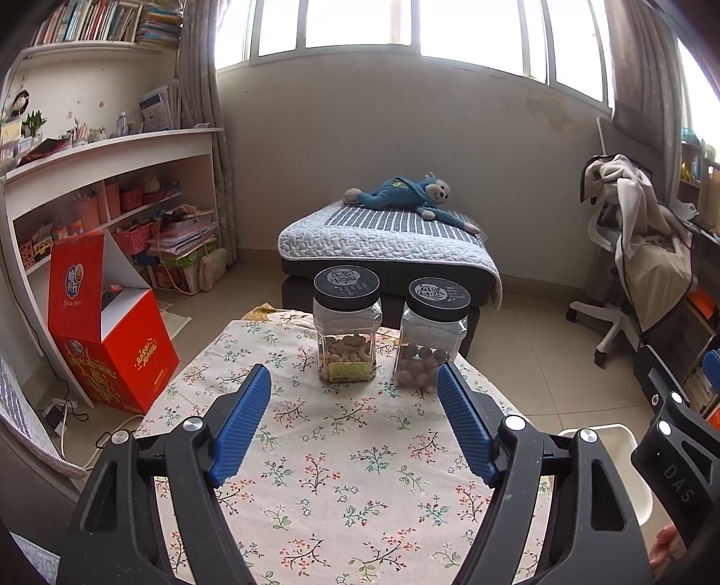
Input: Which is nearest the camera out of the flowered tablecloth at (341, 472) and the spot at pixel (467, 427)? Tell me briefly.
Output: The spot at pixel (467, 427).
Input: Looking at this photo, what's the depth of the spot at pixel (406, 153)? Tell me briefly.
Output: Approximately 1.046 meters.
Input: quick q: the spot at pixel (330, 198) farther from cam than the spot at pixel (405, 427)? Write 1 for yes and 0 for no.
Output: 1
Input: Give me the range from the camera to the spot at pixel (223, 194). Tell me briefly.
Output: Depth: 1.201 meters.
Input: Please tell me the depth of the spot at pixel (195, 158) as seen from the camera. Tell me briefly.
Output: That's 1.051 meters.
Input: Work out how far the spot at pixel (405, 427) is from the spot at pixel (223, 194). Tell me briefly.
Output: I get 1.309 meters.
